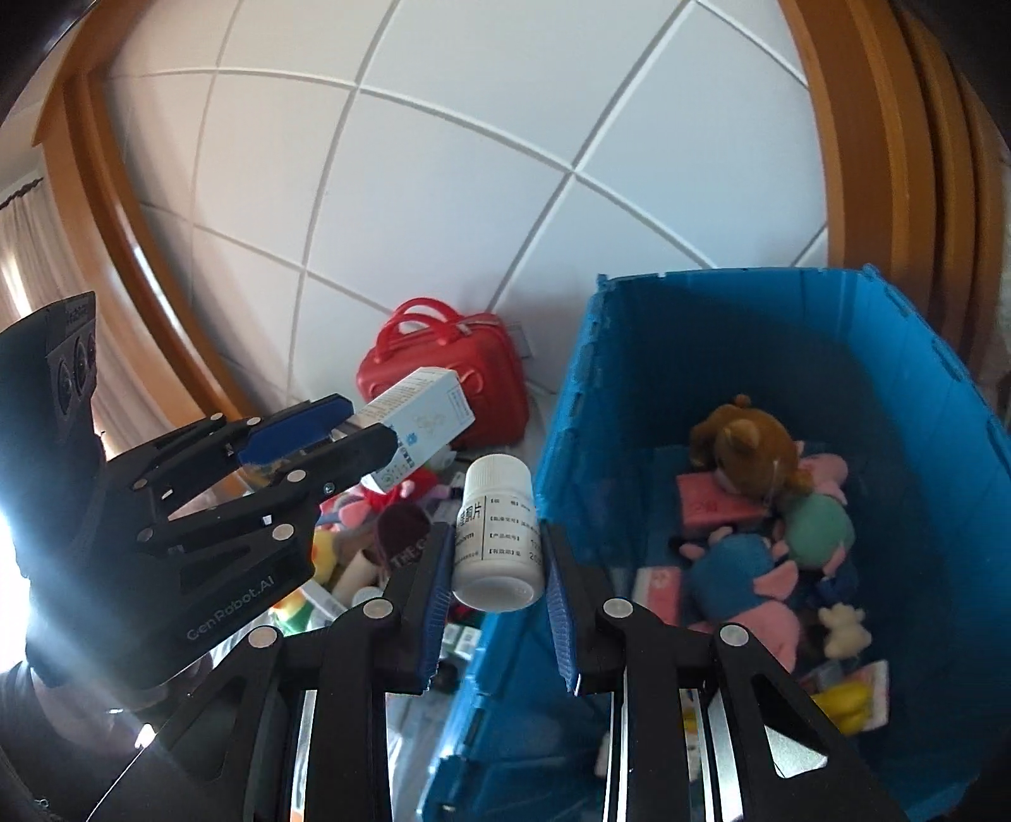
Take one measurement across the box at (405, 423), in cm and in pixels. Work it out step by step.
True span ~ 3.8 cm
Opposite edges: (382, 393), (430, 456)
Span in pixels = sqrt((430 - 382)**2 + (456 - 393)**2) = 79 px
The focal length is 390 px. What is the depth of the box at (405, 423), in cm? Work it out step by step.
Distance from the camera = focal length * true span / span in pixels = 390 * 3.8 / 79 = 18.8 cm
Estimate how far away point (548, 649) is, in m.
0.20
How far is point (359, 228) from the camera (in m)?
0.66
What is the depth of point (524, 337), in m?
0.77
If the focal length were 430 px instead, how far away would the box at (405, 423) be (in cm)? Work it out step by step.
Distance from the camera = focal length * true span / span in pixels = 430 * 3.8 / 79 = 20.7 cm
